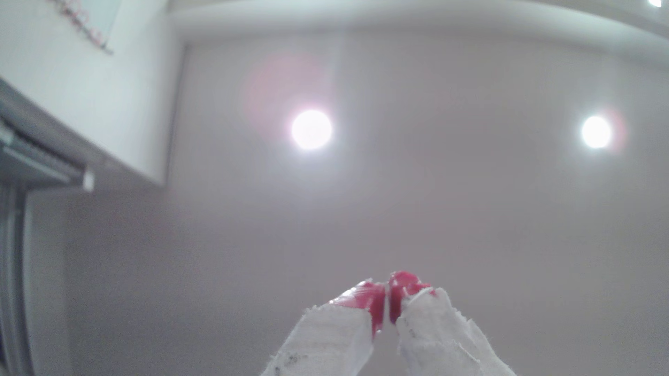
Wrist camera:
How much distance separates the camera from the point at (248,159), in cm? The point at (248,159) sits about 134.1cm away.
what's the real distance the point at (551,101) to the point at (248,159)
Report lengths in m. ~1.017m
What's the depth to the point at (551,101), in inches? I'd estimate 49.7in.
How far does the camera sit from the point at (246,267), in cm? It's roughly 130.2cm from the lens.
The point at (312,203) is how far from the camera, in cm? Roughly 130.3cm.
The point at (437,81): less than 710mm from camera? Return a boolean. false
